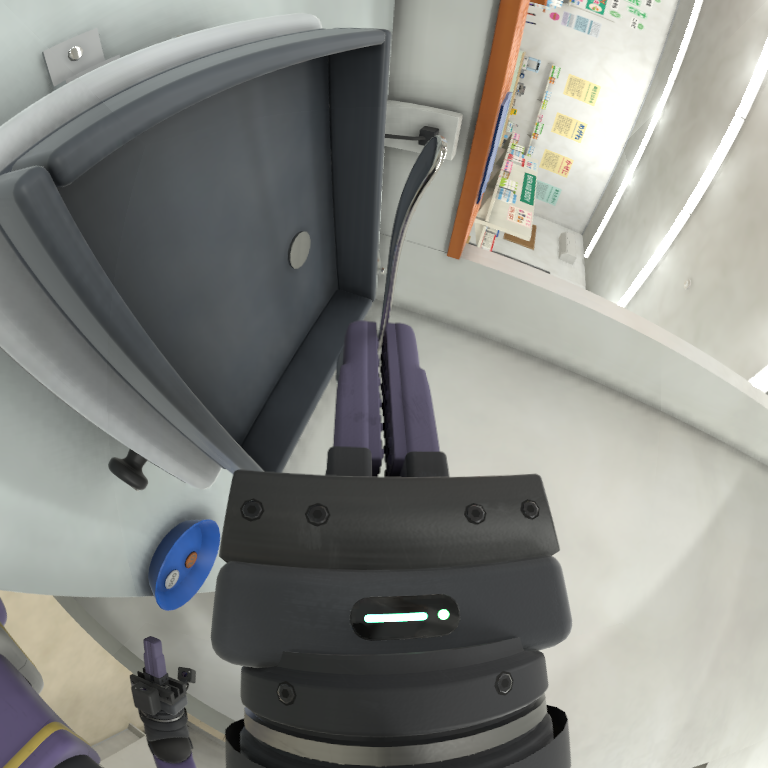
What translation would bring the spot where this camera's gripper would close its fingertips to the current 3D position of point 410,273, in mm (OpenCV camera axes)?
(56, -208, 562)

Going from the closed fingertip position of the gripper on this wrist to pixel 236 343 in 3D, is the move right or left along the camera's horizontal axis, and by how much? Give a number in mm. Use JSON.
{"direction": "left", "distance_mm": 73}

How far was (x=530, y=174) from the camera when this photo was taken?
3.24 m

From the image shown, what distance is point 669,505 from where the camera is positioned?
0.57 metres

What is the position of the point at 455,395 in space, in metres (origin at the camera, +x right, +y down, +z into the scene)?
(0.141, 0.023, 0.685)

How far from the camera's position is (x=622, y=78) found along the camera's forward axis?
3220mm

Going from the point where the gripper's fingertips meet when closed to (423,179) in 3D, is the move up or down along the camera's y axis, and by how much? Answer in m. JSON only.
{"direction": "up", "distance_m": 0.020}

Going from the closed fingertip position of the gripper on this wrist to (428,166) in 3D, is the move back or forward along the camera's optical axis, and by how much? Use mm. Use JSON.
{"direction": "back", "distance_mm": 77}

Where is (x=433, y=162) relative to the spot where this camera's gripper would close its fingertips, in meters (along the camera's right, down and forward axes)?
(0.010, -0.021, -0.078)

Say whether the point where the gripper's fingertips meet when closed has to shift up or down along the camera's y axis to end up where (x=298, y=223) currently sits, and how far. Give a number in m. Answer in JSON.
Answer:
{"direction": "up", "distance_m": 0.073}

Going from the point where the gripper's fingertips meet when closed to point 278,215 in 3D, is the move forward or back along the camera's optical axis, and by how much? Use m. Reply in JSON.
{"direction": "forward", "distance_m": 0.028}

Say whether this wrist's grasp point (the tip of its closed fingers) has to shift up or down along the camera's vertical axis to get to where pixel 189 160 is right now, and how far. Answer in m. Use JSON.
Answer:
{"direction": "up", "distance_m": 0.059}

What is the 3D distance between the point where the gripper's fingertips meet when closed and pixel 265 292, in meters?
0.08

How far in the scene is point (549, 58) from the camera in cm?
354.0

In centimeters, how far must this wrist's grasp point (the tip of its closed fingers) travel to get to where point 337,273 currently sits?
15.2

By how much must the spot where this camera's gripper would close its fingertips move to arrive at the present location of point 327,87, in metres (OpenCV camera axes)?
(-0.028, -0.139, 0.008)

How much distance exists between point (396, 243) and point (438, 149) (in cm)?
2.5

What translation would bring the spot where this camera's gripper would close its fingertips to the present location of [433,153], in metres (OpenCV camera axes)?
(0.010, -0.023, -0.078)
